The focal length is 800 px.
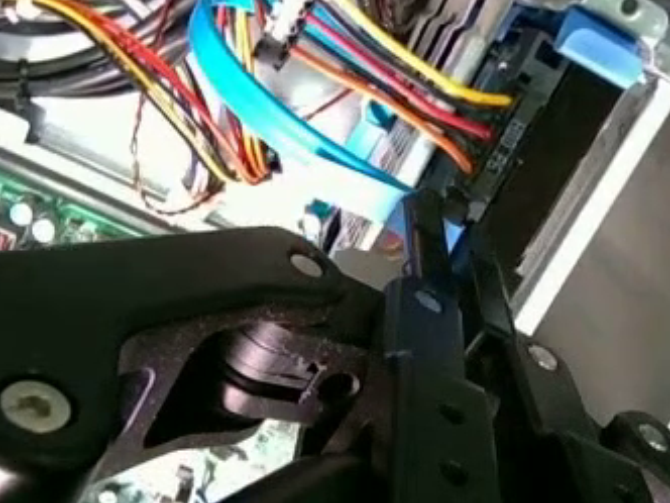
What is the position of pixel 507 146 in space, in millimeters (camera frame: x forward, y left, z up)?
(159, -34, 21)

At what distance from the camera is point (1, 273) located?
0.084 meters

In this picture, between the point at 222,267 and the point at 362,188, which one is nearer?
the point at 222,267

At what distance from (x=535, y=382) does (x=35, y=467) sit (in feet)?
0.248

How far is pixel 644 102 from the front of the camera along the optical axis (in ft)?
0.543

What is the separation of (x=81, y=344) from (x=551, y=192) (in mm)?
118

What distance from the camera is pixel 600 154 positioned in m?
0.170

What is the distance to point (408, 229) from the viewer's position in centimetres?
14.6

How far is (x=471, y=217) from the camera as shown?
171 millimetres

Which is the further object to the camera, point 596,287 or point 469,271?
point 596,287

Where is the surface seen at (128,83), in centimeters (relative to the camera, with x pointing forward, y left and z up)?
(26.9, 6.7, 5.4)

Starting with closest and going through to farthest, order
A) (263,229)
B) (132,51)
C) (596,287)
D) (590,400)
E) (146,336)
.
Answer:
(146,336), (263,229), (132,51), (590,400), (596,287)

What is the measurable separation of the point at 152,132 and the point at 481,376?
8.60 inches

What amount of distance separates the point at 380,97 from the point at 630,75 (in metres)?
0.049

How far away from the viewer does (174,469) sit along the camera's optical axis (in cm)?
35.1

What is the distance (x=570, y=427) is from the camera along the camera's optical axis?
0.110 metres

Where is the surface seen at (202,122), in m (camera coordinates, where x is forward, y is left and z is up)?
(0.243, 0.039, 0.038)

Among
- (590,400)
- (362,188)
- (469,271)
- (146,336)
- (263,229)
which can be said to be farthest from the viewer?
(590,400)

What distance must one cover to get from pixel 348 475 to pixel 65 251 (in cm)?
4.1

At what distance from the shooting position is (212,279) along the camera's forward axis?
3.95 inches

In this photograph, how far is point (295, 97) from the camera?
31.3 cm

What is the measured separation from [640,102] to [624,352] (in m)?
0.113
